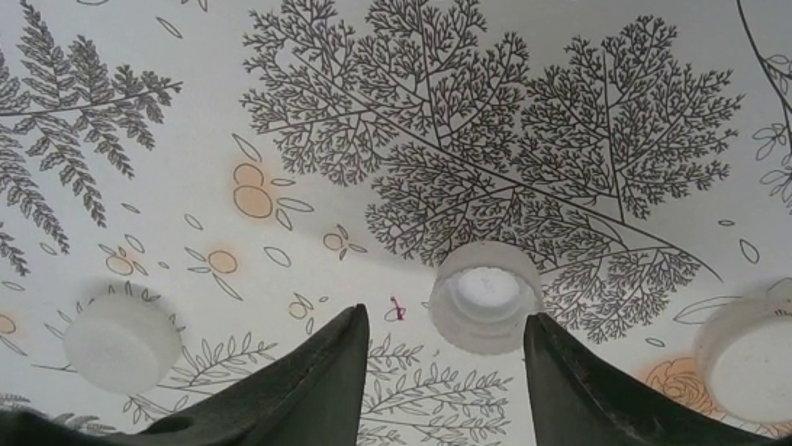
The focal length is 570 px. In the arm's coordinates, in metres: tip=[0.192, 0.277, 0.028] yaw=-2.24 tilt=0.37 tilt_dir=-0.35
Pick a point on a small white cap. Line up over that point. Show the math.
Small white cap: at (121, 343)
Where the gripper would land: (449, 299)
Offset right in the picture ~ -0.099 m
Offset up in the picture ~ -0.018 m
Picture right, in the arm's axes = (cos(yaw), sin(yaw)) = (cos(-2.24), sin(-2.24)) = (-0.620, -0.784)
Picture up, in the arm's axes = (-sin(yaw), cos(yaw)) = (0.784, -0.620)
Move = offset right * picture right + offset up * picture up = -0.099 * (-0.620, -0.784) + (-0.018) * (0.784, -0.620) = (0.047, 0.089) m
Target = tip + move = (0.192, 0.277) + (0.047, 0.089) = (0.239, 0.366) m
Distance to move = sqrt(0.047**2 + 0.089**2) = 0.101 m
Lined up to begin with (within 0.02 m)? 0.101 >= 0.02, so no
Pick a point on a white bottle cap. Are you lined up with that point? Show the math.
White bottle cap: at (488, 285)
Where the gripper would land: (449, 299)
Offset right in the picture ~ 0.011 m
Offset up in the picture ~ 0.004 m
Picture right, in the arm's axes = (cos(yaw), sin(yaw)) = (cos(-2.24), sin(-2.24)) = (-0.620, -0.784)
Picture up, in the arm's axes = (-sin(yaw), cos(yaw)) = (0.784, -0.620)
Move = offset right * picture right + offset up * picture up = 0.011 * (-0.620, -0.784) + 0.004 * (0.784, -0.620) = (-0.004, -0.011) m
Target = tip + move = (0.192, 0.277) + (-0.004, -0.011) = (0.188, 0.266) m
Distance to move = sqrt((-0.004)**2 + (-0.011)**2) = 0.012 m
Lined up (within 0.02 m)? 0.012 < 0.02, so yes
